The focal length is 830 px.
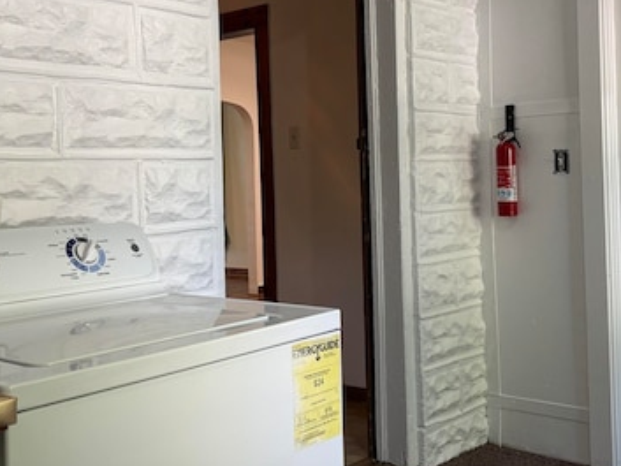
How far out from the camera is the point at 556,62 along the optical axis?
9.58ft

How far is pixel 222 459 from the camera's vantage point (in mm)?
1304

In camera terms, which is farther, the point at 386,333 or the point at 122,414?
the point at 386,333

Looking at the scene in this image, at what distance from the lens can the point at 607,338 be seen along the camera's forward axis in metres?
2.85

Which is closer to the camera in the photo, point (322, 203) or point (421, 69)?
point (421, 69)

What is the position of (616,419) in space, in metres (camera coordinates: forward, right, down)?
(2.86, 1.05, 0.64)

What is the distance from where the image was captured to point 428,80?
2899mm

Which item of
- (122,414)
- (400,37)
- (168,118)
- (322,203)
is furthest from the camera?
(322,203)

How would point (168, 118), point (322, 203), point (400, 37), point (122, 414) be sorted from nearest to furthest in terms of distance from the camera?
point (122, 414) < point (168, 118) < point (400, 37) < point (322, 203)

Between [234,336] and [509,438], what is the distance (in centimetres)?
213

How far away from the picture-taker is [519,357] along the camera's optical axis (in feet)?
10.2

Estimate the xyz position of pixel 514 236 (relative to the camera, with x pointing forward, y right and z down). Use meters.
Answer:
(3.09, 0.77, 0.01)

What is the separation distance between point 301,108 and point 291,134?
5.8 inches

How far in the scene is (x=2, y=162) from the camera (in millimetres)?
1777

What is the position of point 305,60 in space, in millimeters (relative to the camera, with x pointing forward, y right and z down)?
(4007, -26, -843)

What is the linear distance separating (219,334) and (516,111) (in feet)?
6.64

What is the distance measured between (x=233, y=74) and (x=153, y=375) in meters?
6.31

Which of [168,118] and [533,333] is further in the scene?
[533,333]

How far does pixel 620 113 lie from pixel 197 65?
5.00 feet

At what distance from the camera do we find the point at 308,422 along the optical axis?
1457 millimetres

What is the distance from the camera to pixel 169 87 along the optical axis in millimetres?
2093

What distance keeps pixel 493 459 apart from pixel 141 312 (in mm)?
1905

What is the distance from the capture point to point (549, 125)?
116 inches
